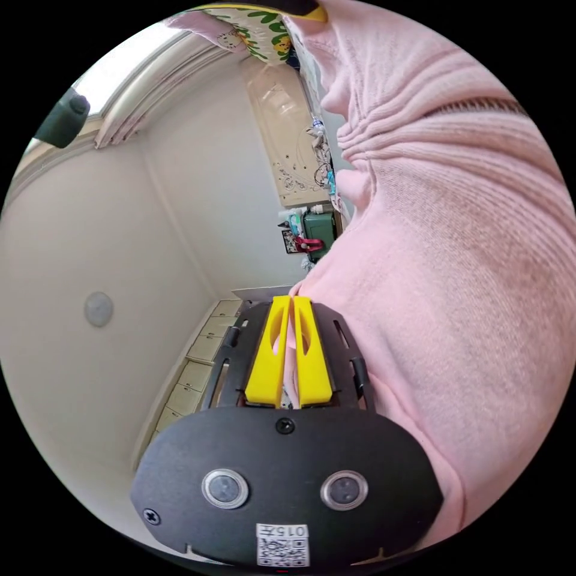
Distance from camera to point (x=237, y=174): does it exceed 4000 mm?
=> No.
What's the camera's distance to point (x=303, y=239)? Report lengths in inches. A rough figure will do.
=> 97 in.
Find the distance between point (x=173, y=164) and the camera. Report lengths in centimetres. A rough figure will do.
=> 222 cm.
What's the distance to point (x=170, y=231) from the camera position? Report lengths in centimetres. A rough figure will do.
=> 301 cm.
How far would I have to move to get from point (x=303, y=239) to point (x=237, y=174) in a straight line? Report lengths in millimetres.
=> 1687 mm.
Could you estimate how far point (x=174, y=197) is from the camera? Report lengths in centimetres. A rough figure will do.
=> 272 cm.
